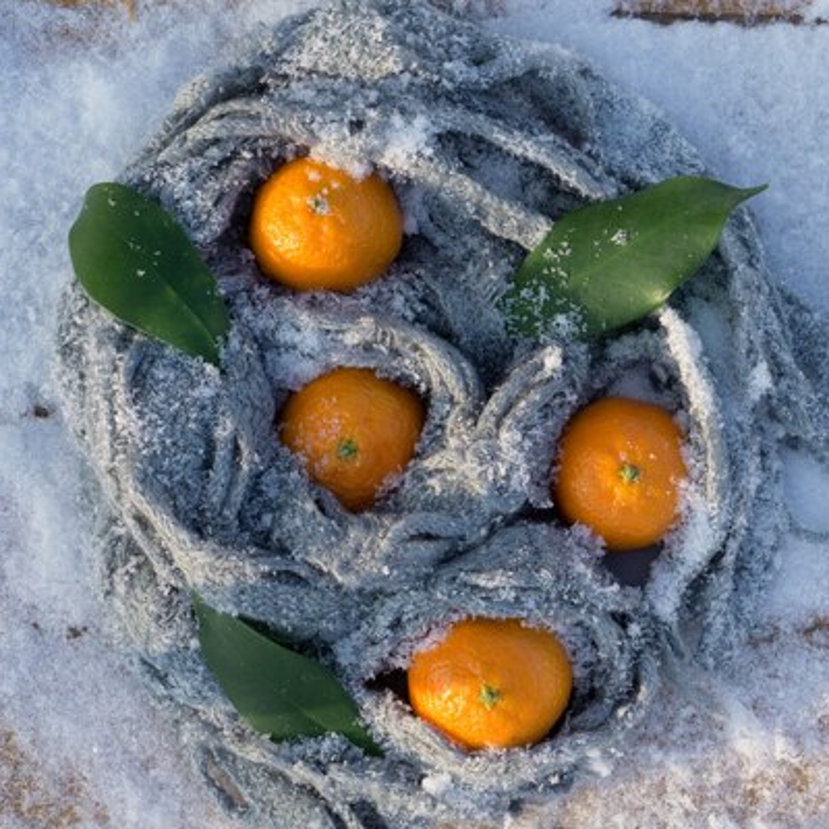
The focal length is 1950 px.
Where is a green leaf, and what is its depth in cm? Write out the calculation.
Position in the image: (618, 258)
Endpoints: (506, 320), (765, 187)
Size in the image = √((765 − 506)² + (320 − 187)²) = 291 px
True size ≈ 10.3 cm
Depth = focal length × true size / size in the image = 1950 × 10.3 / 291 = 69.0 cm
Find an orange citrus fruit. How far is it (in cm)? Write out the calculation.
Position in the image: (492, 682)
Endpoints: (409, 689), (570, 678)
Size in the image = √((570 − 409)² + (689 − 678)²) = 161 px
True size ≈ 5.6 cm
Depth = focal length × true size / size in the image = 1950 × 5.6 / 161 = 67.8 cm
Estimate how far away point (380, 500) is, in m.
0.692
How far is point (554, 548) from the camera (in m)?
0.693
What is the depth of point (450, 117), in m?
0.687
